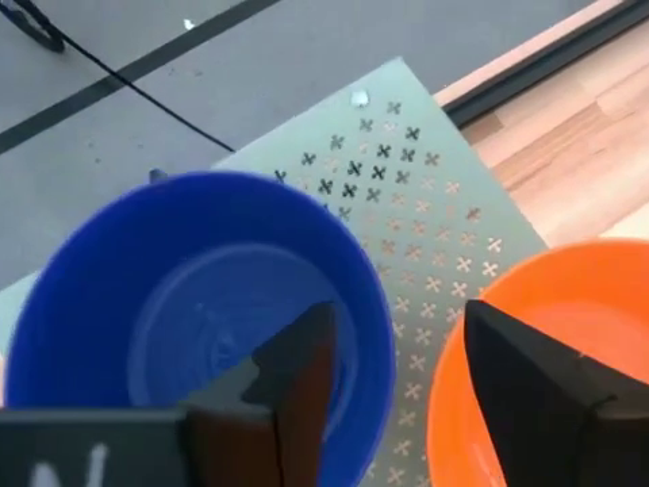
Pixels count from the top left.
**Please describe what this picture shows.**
The picture shows a blue bowl and an orange bowl viewed from above, with dark gripper fingers in the foreground and a patterned pale green mat beneath.

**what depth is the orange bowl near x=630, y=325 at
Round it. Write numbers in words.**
Sixteen centimetres

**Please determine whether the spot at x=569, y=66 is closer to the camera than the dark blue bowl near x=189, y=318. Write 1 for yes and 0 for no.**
0

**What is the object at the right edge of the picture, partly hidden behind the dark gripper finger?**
An orange bowl

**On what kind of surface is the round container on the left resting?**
A pale green mat with cross-shaped marks

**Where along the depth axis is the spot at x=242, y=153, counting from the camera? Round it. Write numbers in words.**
Twenty-two centimetres

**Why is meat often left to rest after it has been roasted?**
Resting allows the juices to redistribute, so that the meat remains moist when it is carved.

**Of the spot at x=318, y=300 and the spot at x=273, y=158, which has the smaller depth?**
The spot at x=318, y=300

